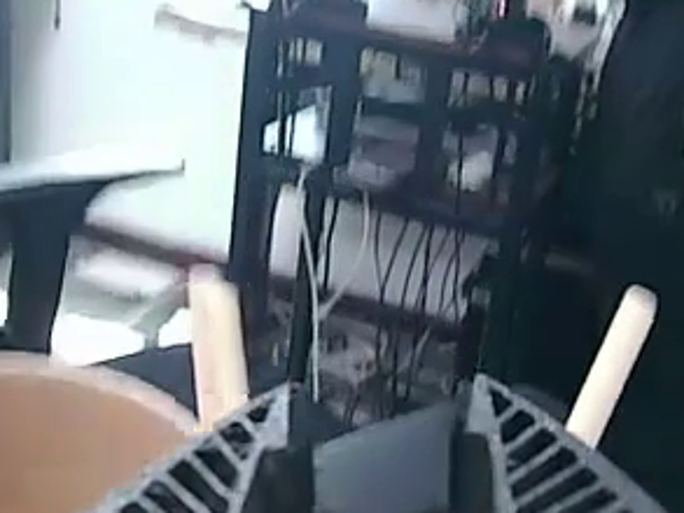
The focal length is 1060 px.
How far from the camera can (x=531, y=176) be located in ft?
3.460

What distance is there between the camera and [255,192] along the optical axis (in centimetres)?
115.4

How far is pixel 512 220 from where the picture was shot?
42.42 inches

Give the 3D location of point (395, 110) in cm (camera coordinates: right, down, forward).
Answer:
(5.5, -15.0, 108.3)

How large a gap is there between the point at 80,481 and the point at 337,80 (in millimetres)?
918

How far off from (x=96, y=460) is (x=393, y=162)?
3.049ft

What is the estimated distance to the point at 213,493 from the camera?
11.1 centimetres

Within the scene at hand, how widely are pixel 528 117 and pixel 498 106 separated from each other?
33mm

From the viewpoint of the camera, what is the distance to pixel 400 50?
105.4 centimetres

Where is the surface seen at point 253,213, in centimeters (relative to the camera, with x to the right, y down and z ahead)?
(-9.7, -4.7, 116.2)

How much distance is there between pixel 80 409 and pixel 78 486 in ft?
0.050

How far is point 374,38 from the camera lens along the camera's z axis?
3.463ft

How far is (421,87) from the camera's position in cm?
106.2

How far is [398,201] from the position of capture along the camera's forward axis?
1.121 metres

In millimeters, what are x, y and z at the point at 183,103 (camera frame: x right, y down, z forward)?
(-309, -298, 2071)

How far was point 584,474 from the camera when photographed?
107mm
